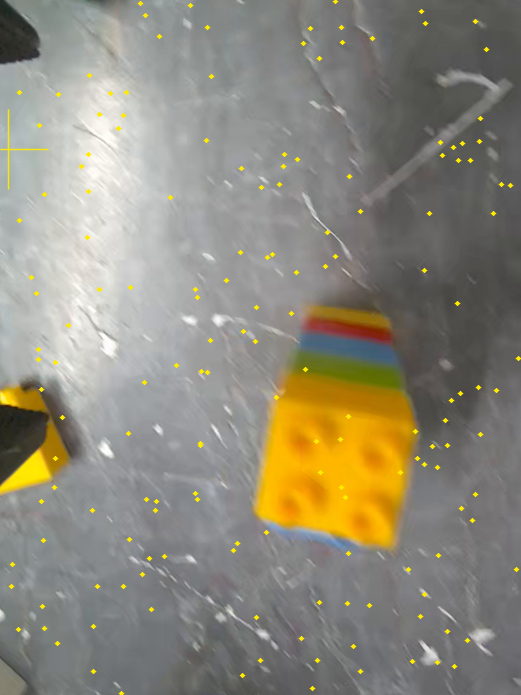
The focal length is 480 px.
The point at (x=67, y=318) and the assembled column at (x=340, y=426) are 15.3 centimeters apart.
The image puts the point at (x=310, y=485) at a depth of 12.5 centimeters.
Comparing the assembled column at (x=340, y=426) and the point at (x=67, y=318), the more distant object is the point at (x=67, y=318).
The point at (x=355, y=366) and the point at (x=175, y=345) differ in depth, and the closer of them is the point at (x=355, y=366).
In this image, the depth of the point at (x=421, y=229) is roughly 19.0 centimeters.
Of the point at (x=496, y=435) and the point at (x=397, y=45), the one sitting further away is the point at (x=496, y=435).
